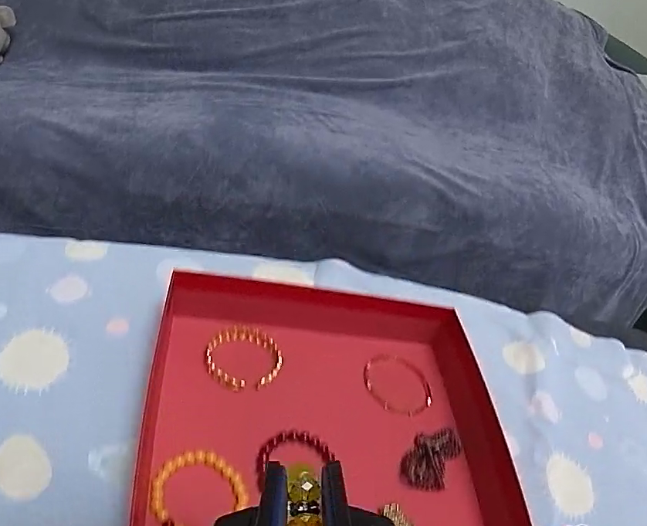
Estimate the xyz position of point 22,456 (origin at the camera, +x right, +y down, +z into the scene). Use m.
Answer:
(-0.197, 0.117, 0.244)

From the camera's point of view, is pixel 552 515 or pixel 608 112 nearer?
pixel 552 515

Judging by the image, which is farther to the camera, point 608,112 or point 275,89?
point 608,112

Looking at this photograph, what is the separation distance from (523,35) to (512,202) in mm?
677

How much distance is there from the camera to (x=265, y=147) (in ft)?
2.75

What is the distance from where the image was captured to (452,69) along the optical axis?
114.6 cm

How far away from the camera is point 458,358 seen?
1.247ft

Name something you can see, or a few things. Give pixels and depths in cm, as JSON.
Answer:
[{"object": "red tray", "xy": [353, 429], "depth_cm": 33.4}]

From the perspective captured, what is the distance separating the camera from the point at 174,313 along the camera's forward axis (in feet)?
1.22

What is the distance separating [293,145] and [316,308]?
1.740ft

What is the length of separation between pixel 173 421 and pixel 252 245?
1.975ft

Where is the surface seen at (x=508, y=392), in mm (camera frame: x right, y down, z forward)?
(174, 115, 408)

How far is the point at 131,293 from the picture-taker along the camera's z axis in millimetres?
390

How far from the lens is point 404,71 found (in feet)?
3.67

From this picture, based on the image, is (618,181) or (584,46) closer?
(618,181)

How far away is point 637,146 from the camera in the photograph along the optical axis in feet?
3.83

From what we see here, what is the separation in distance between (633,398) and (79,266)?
611 mm

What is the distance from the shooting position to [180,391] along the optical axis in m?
0.32
